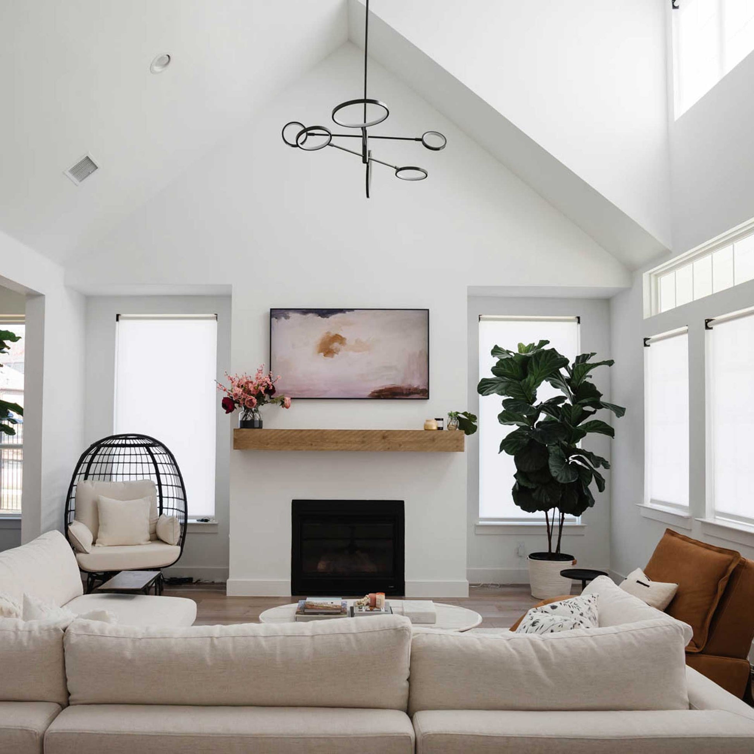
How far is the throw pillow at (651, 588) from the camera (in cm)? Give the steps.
Edge pixels: (625, 577), (672, 600)
True span ≈ 24.4 cm
Apparent span = √((672 - 625)² + (600 - 577)²) = 52 px
Focal length ≈ 710 px
Distance = focal length · true span / apparent span = 710 · 24.4 / 52 = 333.2 cm
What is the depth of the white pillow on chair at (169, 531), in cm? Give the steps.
Edge pixels: (168, 515), (168, 544)
True span ≈ 22.4 cm
Apparent span = 544 - 515 = 29 px
Distance = focal length · true span / apparent span = 710 · 22.4 / 29 = 548.4 cm
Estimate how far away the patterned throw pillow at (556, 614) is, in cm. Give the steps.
Edge pixels: (514, 628), (598, 618)
True span ≈ 28.5 cm
Apparent span = √((598 - 514)² + (628 - 618)²) = 85 px
Distance = focal length · true span / apparent span = 710 · 28.5 / 85 = 238.1 cm
